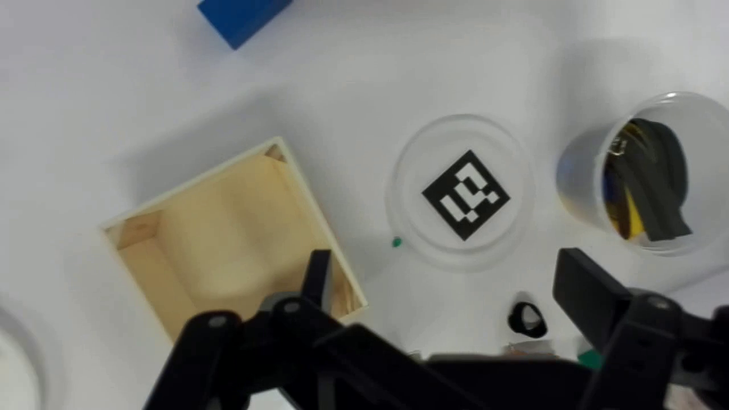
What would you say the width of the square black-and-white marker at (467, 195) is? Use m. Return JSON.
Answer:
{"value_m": 0.055}
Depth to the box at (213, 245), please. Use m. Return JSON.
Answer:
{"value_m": 0.334}
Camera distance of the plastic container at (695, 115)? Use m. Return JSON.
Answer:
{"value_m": 0.277}
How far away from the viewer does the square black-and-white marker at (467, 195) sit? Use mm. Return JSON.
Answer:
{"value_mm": 355}
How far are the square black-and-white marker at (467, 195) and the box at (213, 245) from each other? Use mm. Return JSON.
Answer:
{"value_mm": 213}
